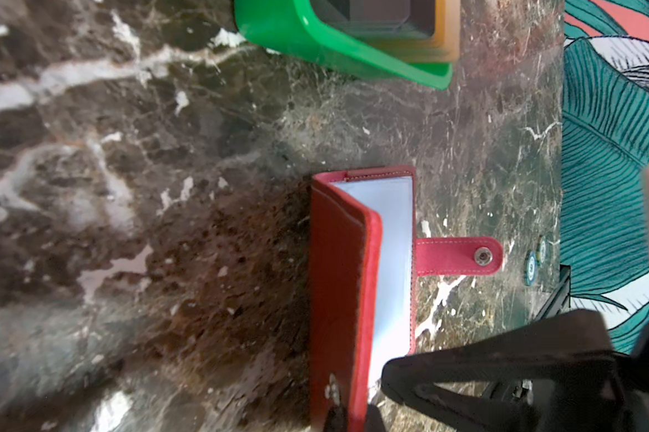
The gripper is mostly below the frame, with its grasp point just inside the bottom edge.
To center on the green tray at (280, 23), the arm must translate left.
For a straight-on approach to the marble at (76, 152), shift the end effector 6.8 cm left and 5.8 cm up.
The forward offset of the marble at (76, 152) from the gripper's fingertips along the gripper's pointing direction is 3.0 cm.
The gripper-frame vertical offset from the gripper line to the green tray at (280, 23) comes out to 8.5 cm up.
